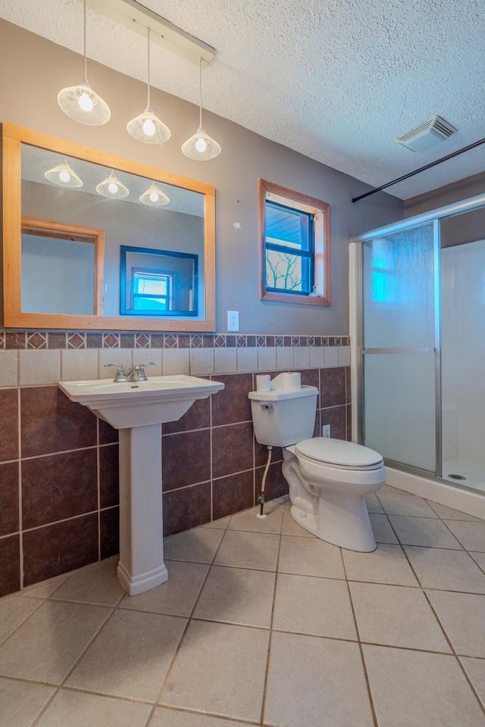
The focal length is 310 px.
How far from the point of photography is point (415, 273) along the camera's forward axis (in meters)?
2.09

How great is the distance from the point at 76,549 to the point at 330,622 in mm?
1058

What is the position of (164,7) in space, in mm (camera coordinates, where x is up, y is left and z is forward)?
(1386, 302, 1215)

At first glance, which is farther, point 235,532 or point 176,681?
point 235,532

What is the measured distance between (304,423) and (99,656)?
1.28 m

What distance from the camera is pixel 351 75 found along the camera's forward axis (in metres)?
1.49

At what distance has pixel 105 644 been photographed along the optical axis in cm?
100

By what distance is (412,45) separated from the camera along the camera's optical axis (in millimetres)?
1356

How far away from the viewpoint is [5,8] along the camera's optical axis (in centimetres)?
118

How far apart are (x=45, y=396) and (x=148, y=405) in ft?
1.62

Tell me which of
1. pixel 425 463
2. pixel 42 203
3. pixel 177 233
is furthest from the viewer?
pixel 425 463

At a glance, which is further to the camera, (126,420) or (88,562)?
(88,562)

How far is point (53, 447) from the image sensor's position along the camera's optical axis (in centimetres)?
129

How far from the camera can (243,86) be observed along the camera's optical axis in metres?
1.55

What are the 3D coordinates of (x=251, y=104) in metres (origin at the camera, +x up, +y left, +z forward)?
(1.38, -0.05, 1.66)

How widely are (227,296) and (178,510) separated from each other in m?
1.17

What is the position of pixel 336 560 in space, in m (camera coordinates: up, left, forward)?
(-0.88, -0.42, 1.39)

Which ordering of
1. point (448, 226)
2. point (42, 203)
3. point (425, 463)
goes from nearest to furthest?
point (42, 203)
point (425, 463)
point (448, 226)

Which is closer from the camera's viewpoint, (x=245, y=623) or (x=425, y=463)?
(x=245, y=623)

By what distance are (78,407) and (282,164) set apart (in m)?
1.86

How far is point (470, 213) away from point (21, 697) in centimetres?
342

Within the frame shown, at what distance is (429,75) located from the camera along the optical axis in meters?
1.49

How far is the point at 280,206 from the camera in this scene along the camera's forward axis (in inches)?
82.4
